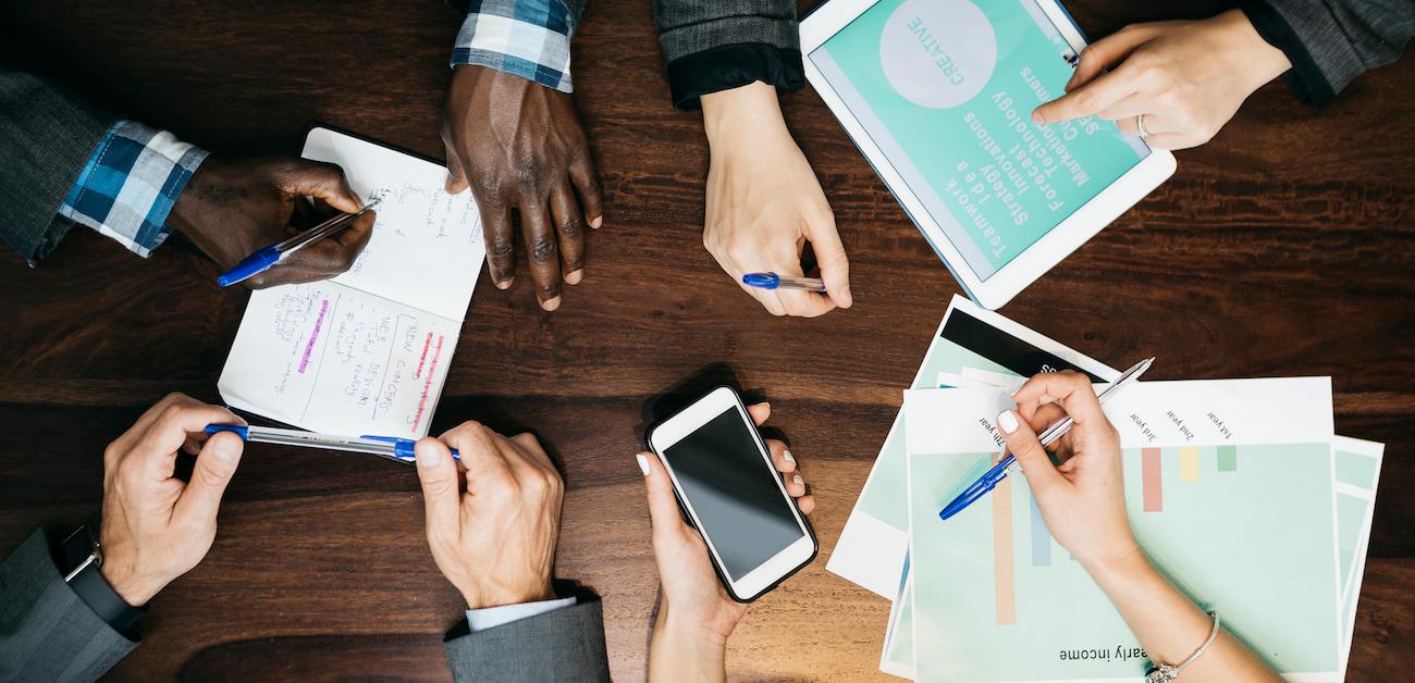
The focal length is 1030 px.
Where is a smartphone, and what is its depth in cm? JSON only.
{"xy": [734, 494], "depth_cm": 61.8}
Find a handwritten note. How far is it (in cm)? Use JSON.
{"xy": [366, 307], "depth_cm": 62.1}
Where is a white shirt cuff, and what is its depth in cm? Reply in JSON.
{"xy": [513, 612], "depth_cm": 60.4}
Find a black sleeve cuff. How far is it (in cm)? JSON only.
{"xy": [734, 71], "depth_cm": 58.0}
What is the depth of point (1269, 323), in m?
0.62
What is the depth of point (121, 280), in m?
0.62
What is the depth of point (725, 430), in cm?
61.4
